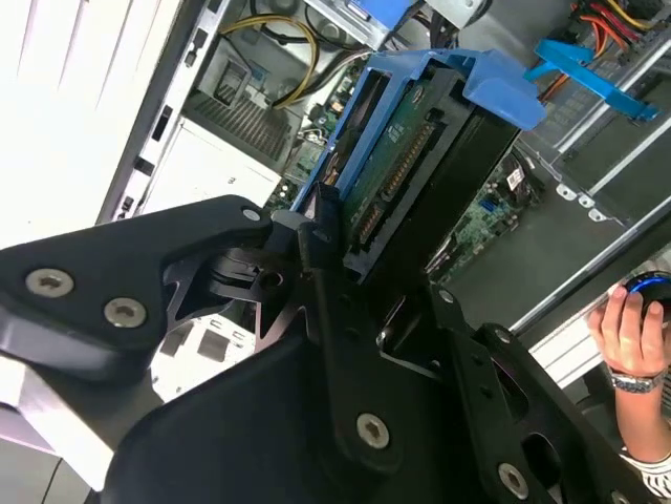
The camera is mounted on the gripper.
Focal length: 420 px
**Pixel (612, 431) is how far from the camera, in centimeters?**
74 centimeters

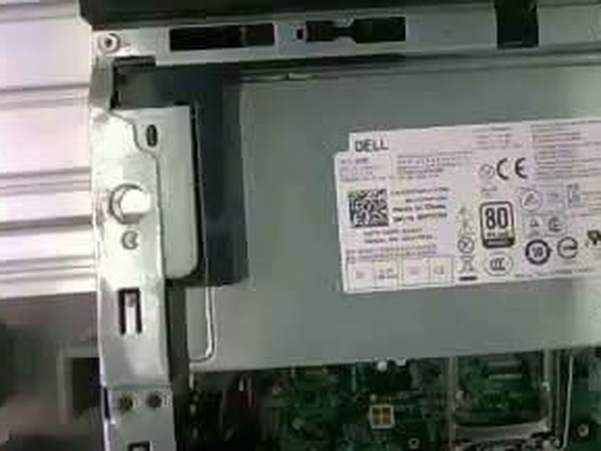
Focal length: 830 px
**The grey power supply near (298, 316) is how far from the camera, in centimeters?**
22 centimeters

